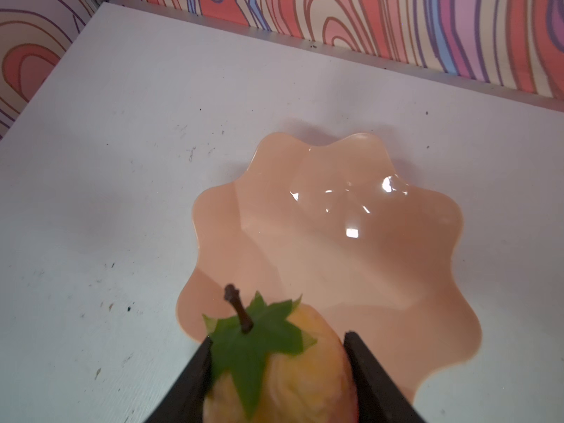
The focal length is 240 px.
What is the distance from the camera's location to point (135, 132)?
1.146 feet

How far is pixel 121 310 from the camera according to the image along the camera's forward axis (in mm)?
278

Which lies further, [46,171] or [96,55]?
[96,55]

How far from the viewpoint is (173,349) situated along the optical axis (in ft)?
0.855

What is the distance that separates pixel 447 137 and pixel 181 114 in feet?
1.197

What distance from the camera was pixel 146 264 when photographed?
0.290m

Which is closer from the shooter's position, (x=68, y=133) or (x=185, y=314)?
(x=185, y=314)

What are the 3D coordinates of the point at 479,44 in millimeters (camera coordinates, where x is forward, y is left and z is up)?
(308, -256, 203)

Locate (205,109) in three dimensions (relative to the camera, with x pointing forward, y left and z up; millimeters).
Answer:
(349, 113, 142)

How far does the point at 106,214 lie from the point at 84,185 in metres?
0.061

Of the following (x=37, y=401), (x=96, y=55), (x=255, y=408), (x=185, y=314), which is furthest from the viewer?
(x=96, y=55)

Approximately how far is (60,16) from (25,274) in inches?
17.57

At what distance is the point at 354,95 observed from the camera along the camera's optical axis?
0.331 metres

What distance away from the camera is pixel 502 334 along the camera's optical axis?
23.7 centimetres

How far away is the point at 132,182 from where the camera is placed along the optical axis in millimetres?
325

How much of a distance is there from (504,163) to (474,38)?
0.157 metres

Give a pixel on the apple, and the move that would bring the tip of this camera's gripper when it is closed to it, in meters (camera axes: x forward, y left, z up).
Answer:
(294, 384), offset (-0.028, -0.005, 0.004)

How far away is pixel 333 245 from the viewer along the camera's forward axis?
269 mm
